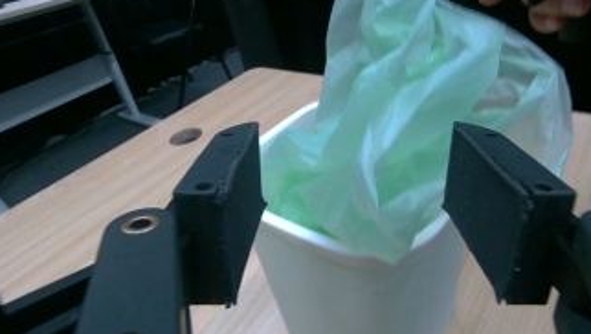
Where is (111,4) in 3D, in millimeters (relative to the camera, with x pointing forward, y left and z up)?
(2145, 976, 864)

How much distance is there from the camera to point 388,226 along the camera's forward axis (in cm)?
14.7

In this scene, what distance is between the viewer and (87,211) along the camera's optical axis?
1.622 ft

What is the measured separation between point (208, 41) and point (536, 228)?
2.554 meters

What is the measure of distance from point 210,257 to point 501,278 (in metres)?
0.060

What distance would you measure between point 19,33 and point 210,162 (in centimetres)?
229.0

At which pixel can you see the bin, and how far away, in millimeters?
(349,305), 197 millimeters

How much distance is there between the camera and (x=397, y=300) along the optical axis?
189mm

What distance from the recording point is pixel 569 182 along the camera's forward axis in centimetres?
38.0

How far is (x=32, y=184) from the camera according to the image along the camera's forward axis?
188.8cm

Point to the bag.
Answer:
(395,112)

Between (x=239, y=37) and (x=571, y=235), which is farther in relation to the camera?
(x=239, y=37)

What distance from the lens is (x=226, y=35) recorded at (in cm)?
252.0

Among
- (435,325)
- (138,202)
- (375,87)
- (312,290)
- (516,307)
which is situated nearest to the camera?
(375,87)

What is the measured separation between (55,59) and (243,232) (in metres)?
2.348

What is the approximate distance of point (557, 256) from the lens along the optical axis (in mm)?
72

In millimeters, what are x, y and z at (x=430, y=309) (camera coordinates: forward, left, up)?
(219, -75, -79)

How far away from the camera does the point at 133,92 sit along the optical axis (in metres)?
2.390

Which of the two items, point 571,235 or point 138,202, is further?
point 138,202
